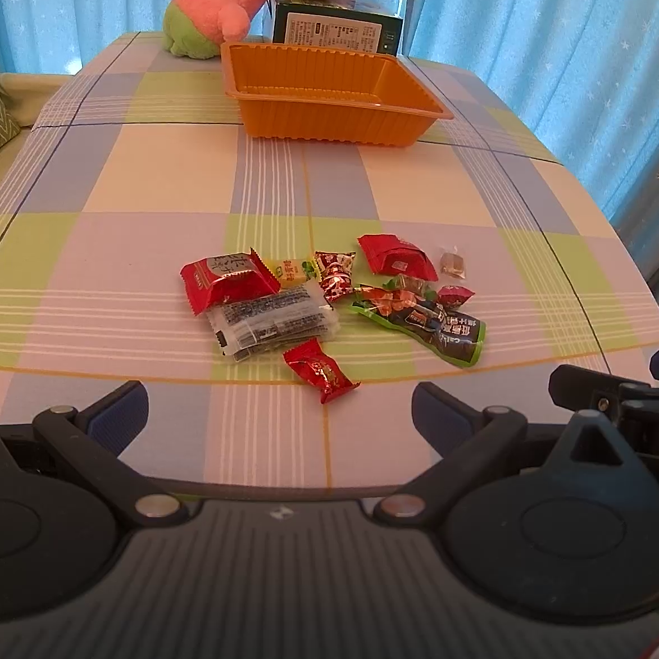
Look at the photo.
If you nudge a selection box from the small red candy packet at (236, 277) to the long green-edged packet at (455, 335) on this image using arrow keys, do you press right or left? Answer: Right
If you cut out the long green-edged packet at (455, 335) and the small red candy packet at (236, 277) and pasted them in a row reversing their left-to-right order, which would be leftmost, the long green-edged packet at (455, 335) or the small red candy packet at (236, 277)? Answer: The long green-edged packet
